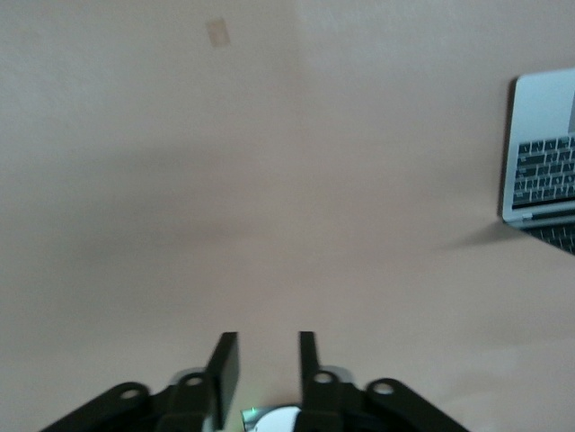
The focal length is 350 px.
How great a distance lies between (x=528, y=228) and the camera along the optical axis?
1.750 ft

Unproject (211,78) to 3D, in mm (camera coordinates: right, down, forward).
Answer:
(-101, -181, 444)

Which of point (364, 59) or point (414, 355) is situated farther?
point (414, 355)

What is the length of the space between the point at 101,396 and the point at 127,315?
0.513 m

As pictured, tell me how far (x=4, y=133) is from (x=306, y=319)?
511 millimetres

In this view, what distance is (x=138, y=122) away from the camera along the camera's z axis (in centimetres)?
45.9

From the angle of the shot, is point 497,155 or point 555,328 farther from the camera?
point 555,328

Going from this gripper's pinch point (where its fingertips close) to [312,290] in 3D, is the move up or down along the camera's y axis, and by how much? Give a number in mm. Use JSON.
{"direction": "down", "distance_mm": 53}

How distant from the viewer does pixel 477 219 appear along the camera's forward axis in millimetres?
539

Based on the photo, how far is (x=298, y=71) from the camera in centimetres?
44.7

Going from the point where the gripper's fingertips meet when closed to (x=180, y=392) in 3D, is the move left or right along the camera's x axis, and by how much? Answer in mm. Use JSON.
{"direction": "left", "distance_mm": 25}

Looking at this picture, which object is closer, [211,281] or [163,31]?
[163,31]

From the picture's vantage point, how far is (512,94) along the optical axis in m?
0.472

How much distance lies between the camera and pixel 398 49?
0.443m

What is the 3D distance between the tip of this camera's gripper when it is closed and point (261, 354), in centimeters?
48.2

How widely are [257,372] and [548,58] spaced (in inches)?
25.74

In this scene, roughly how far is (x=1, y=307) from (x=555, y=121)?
879 millimetres

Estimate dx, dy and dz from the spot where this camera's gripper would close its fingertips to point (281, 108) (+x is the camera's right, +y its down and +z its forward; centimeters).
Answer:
(-0.1, -21.0, 29.8)

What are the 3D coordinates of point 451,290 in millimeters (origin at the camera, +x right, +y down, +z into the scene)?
(272, 119, 585)

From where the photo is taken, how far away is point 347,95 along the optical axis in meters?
0.461

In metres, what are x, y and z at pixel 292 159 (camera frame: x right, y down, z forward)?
(0.003, -0.084, 0.489)

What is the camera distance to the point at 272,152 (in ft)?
1.586

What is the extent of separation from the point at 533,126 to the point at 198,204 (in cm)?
48.8

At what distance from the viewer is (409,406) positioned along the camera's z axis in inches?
3.93

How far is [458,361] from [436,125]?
0.442m

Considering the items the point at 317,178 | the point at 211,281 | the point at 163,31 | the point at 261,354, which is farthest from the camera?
the point at 261,354

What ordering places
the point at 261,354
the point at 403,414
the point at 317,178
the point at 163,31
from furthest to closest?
the point at 261,354 > the point at 317,178 > the point at 163,31 > the point at 403,414
